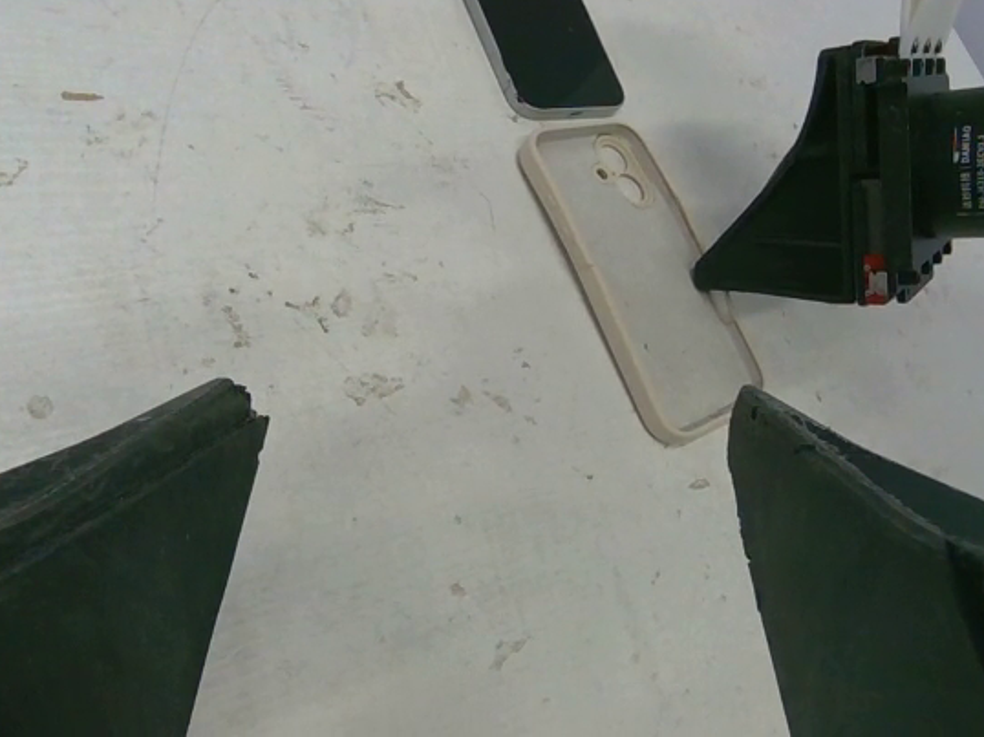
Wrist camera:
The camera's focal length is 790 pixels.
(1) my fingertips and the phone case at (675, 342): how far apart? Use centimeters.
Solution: 22.2 cm
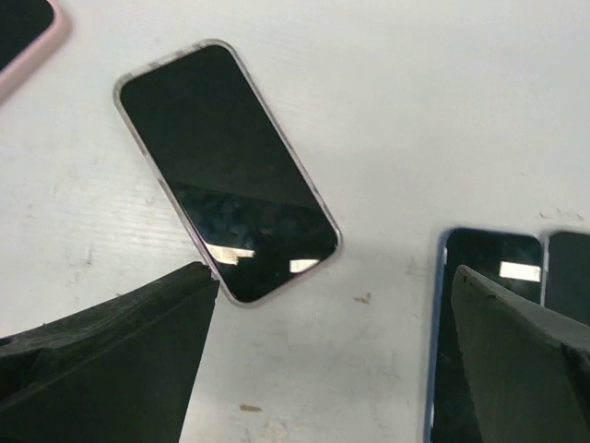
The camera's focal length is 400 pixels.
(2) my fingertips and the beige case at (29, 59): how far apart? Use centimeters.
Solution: 21.5 cm
